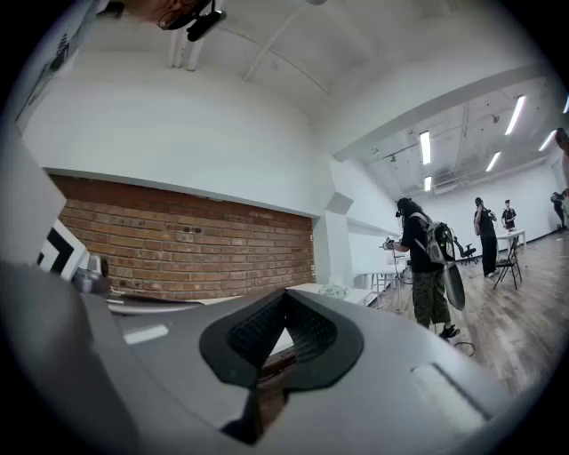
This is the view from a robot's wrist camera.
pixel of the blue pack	No blue pack visible.
